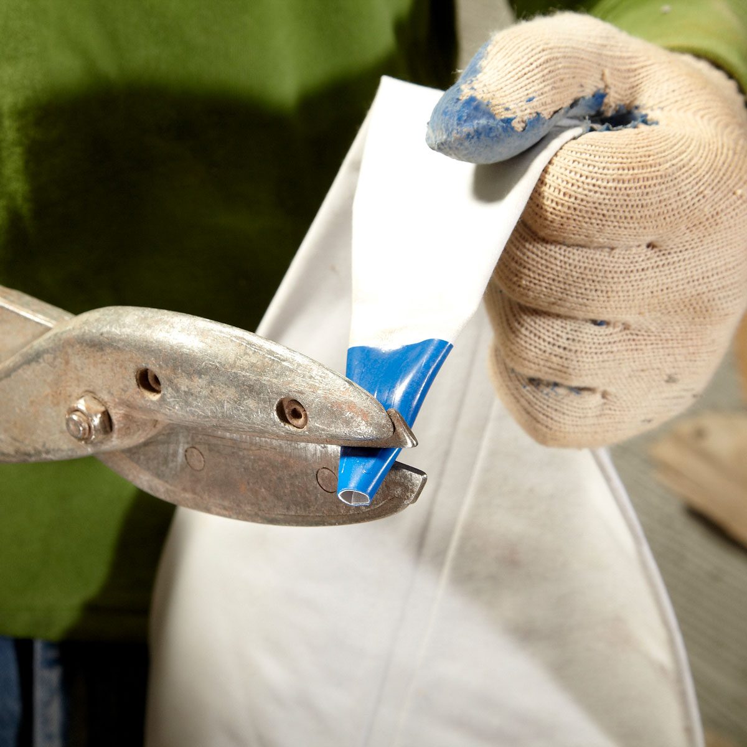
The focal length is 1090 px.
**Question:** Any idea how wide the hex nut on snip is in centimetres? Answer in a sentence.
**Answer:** The width of the hex nut on snip is 1.2 cm.

